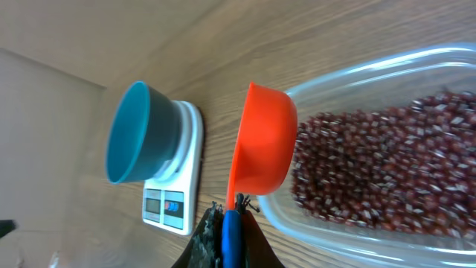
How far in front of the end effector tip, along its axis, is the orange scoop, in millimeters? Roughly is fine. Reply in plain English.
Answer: Around 23 millimeters to go.
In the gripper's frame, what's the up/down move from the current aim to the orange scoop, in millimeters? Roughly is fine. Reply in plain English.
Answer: That's 7 millimeters up, gripper frame.
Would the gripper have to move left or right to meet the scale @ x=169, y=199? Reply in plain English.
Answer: Left, no doubt.
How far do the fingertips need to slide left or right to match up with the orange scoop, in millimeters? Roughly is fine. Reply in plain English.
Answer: About 12 millimeters right, I think.
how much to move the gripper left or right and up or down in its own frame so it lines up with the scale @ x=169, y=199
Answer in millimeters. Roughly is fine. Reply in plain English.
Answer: It's 111 millimeters left and 192 millimeters down.
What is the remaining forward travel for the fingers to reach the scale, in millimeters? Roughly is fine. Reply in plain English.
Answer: About 241 millimeters along the axis.
